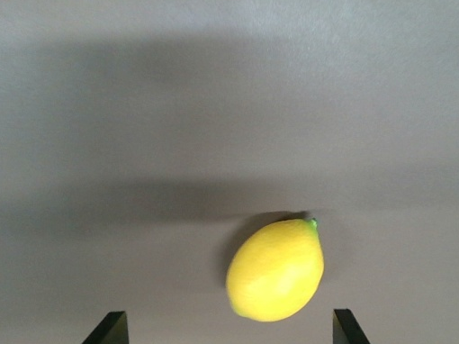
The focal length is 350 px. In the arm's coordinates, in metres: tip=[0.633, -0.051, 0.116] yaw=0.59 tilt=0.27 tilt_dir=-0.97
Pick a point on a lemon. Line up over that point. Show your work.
Lemon: pixel (276, 267)
Spot straight below the gripper: (237, 215)
Error right in the picture ≈ 0.025 m
Error up in the picture ≈ -0.012 m
Picture right, in the arm's axes = (cos(yaw), sin(yaw)) = (cos(0.59), sin(0.59)) = (0.831, 0.556)
Picture up, in the arm's axes = (-sin(yaw), cos(yaw)) = (-0.556, 0.831)
Move = error right * picture right + error up * picture up = 0.025 * (0.831, 0.556) + (-0.012) * (-0.556, 0.831) = (0.027, 0.004) m
Target = tip + move = (0.633, -0.051) + (0.027, 0.004) = (0.660, -0.047) m
Distance to move = sqrt(0.027^2 + 0.004^2) = 0.027 m
Lined up before moving (within 0.02 m)? 0.027 >= 0.02, so no
